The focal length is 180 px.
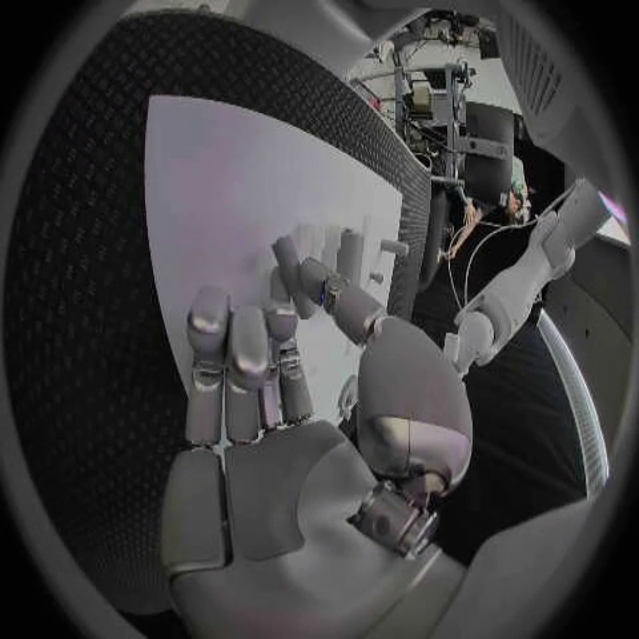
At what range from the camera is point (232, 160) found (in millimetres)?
91

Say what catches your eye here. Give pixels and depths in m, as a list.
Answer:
- board (226, 175): 0.093 m

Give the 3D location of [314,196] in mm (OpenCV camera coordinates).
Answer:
(-1, -89, 150)

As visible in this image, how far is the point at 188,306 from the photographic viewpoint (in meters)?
0.100

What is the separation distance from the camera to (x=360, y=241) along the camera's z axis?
0.550 feet

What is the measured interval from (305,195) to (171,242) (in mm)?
110

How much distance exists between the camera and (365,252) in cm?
23.2

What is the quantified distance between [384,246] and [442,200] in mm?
1203

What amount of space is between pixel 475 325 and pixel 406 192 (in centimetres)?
27.0

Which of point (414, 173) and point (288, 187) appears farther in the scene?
point (414, 173)

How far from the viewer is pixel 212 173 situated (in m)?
0.086

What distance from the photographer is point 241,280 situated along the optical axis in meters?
0.122

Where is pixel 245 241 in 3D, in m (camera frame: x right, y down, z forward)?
(-0.050, -0.043, 0.116)

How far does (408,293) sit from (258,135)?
1.788ft

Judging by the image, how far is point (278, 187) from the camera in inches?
4.79

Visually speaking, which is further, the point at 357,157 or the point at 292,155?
the point at 357,157

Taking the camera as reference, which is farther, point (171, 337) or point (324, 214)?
point (324, 214)

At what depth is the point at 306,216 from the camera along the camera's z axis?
149 mm
